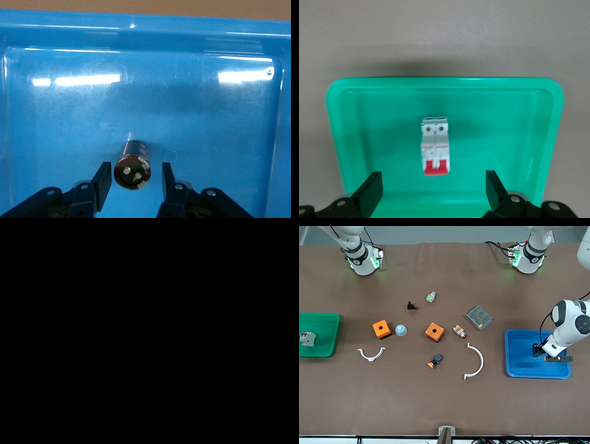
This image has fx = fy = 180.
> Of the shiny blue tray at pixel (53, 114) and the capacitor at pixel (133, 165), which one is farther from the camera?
The shiny blue tray.
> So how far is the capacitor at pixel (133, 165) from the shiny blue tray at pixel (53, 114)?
103 mm.
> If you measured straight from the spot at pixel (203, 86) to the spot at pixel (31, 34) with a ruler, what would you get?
170 mm.
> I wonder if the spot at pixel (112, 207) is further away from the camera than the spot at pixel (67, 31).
Yes.
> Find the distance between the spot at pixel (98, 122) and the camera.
187 mm.
